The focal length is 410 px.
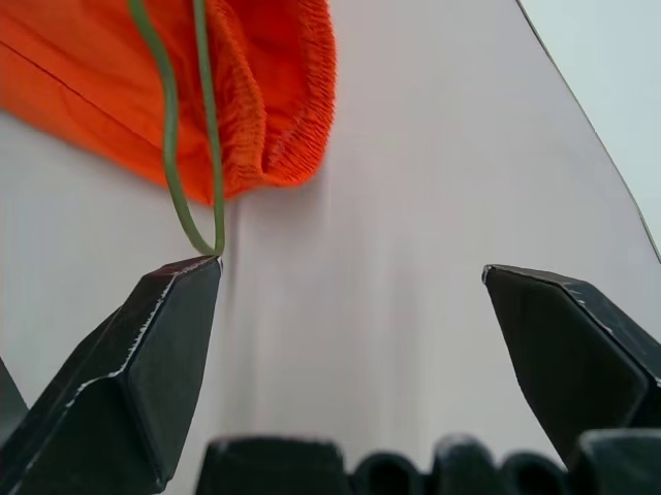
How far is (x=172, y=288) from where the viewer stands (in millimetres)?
72

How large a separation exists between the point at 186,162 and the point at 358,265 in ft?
0.351

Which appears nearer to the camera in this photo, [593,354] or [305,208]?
[593,354]

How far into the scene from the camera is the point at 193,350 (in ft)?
0.262

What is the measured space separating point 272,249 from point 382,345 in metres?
0.082

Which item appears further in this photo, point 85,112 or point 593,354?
point 85,112

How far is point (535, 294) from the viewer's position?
80 millimetres

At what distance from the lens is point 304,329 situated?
0.219 metres

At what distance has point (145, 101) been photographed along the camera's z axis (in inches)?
7.81

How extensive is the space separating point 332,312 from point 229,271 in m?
0.060

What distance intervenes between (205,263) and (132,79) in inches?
5.97

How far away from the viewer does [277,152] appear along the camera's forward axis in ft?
0.641

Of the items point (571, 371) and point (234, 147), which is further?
point (234, 147)

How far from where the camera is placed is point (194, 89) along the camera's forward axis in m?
0.204

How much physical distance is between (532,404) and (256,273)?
156 mm

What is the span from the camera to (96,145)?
196 millimetres

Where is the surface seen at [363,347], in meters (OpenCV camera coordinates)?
(0.021, 0.056, 0.227)

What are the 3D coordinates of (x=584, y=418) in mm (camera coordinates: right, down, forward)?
(43, 29, 67)

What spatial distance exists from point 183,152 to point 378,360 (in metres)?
0.151

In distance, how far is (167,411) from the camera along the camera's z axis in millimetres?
67

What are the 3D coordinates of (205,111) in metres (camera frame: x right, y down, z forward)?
(-0.060, -0.067, 0.203)
